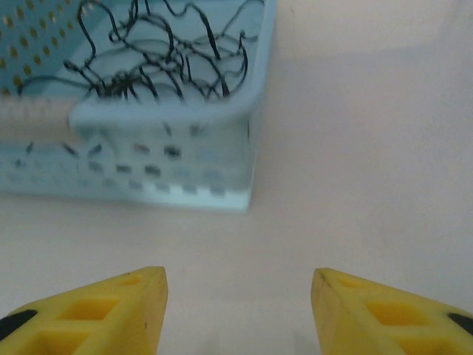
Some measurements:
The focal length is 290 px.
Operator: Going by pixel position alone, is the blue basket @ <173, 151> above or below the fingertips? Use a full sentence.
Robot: The blue basket @ <173, 151> appears above the fingertips in the picture.
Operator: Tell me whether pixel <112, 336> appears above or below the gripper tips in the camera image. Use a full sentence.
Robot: In the camera image, pixel <112, 336> is below the gripper tips.
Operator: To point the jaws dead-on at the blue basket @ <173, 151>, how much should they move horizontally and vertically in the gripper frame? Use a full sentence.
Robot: To point right at the blue basket @ <173, 151>, I need to shift 1in left and 1in up.
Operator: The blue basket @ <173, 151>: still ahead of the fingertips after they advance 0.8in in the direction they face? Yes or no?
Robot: yes
